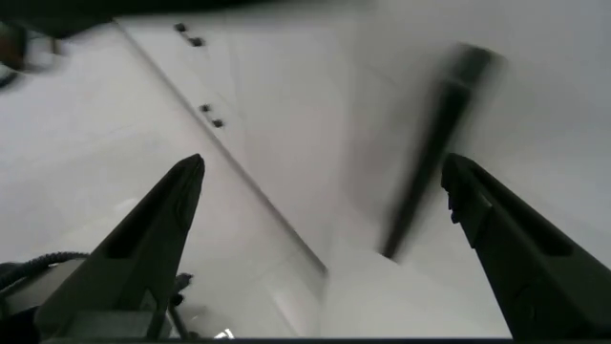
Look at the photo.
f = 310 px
Operator: I want to know how far point <221, 321> is from the camera. I need it in meters. Roughly is fine.
Robot: About 0.68 m.
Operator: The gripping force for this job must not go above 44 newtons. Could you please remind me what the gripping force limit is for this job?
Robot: 44 newtons
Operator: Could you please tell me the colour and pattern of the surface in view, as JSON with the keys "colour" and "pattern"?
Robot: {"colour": "pale grey or white", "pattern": "plain"}
Operator: Tell me if the spot at <431, 163> is nearer to the camera than 0.45 m.
Robot: Yes.
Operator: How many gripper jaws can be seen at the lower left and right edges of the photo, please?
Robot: Two jaws
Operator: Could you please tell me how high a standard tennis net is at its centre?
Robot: 3 feet (about 0.91 m)
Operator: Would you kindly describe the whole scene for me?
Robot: This is a dim, blurry view between the dark jaws of a gripper, looking towards a plain pale surface. A long, thin black object appears between the jaws, and a dark blurred shape crosses the top of the view. A dark cable can be seen at the lower left, and there are some small dark spots on the pale area at the upper left.
